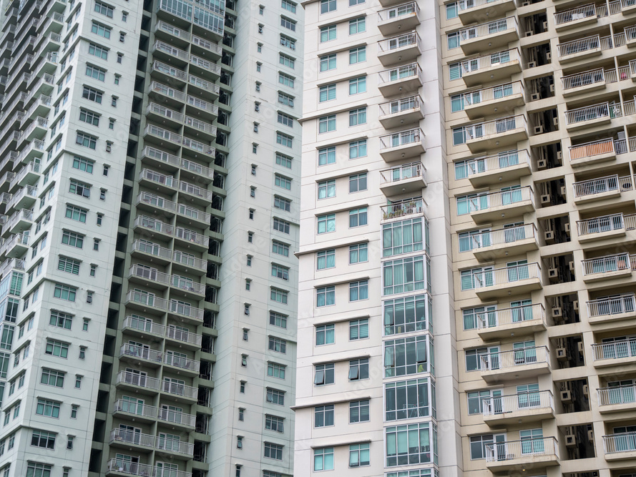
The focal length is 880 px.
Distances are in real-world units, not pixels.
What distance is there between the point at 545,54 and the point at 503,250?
1782cm

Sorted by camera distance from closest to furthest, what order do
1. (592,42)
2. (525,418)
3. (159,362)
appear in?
(525,418) → (592,42) → (159,362)

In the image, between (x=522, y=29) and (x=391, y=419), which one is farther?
(x=522, y=29)

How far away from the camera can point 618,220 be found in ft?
183

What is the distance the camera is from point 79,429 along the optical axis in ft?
236

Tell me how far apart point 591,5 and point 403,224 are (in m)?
21.3

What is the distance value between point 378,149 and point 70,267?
30012 mm

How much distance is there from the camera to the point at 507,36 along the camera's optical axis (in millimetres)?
64027

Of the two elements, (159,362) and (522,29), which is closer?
(522,29)

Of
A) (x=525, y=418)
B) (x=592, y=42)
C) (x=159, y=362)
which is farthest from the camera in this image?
(x=159, y=362)

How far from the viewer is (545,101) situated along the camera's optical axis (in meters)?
62.0

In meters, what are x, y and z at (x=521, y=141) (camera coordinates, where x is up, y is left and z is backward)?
(6.83, -14.31, -61.33)

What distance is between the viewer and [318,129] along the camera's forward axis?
69.1 metres

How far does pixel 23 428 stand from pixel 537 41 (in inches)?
1946

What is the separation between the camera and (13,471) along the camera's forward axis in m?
68.0

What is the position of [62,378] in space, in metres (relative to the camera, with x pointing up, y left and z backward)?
(-11.63, 21.18, -72.94)

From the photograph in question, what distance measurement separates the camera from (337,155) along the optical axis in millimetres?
67175

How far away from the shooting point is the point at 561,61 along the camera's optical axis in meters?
61.8

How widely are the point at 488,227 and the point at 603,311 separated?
990cm

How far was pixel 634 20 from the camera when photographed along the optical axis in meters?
61.2

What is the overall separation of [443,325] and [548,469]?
37.1ft

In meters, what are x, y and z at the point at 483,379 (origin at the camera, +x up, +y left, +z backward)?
(-8.97, -10.52, -55.66)
